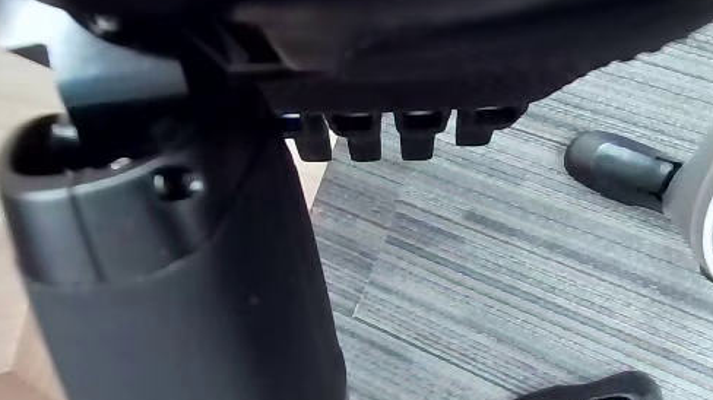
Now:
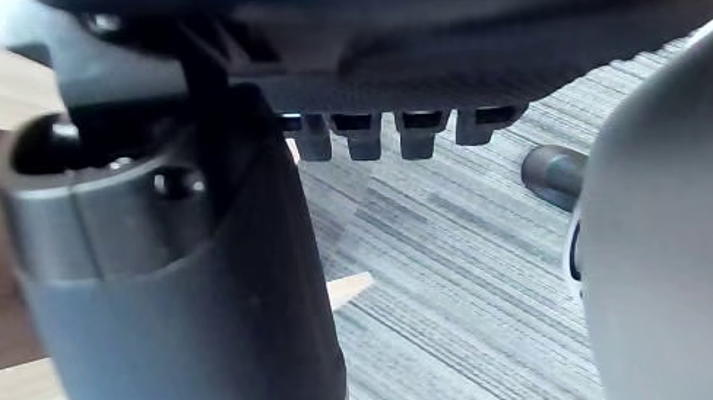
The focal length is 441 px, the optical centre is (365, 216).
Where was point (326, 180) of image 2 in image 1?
[351, 209]
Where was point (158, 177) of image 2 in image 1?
on the gripper
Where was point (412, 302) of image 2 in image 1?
[460, 328]
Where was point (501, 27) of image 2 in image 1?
on the gripper
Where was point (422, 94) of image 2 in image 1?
on the gripper
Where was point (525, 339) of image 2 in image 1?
[586, 352]
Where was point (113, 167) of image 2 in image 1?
on the gripper
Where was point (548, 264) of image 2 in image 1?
[601, 272]
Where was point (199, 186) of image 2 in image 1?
on the gripper
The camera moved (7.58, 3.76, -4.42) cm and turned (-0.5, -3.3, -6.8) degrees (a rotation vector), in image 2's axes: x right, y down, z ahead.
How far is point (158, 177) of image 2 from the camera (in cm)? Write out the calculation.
In image 1: it moves with the camera, so can't triangulate
Depth by eye ≈ 4.8 cm
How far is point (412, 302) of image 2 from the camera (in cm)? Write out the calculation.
In image 1: (460, 328)
Lens distortion: small
With the camera's turn undone = (460, 328) rotated by (0.5, 3.3, 6.8) degrees = (473, 337)
Shift in x = 473 − 412 = 61 px
Pixels from centre = 473 − 365 = 108 px
Depth = (focal length × move right − pixels from centre × move ahead) / shift = (441 × 7.58 − 108 × (-4.42)) / 61 = (3342.78 − (-477.36)) / 61 = 3820.14 / 61 = 62.6 cm
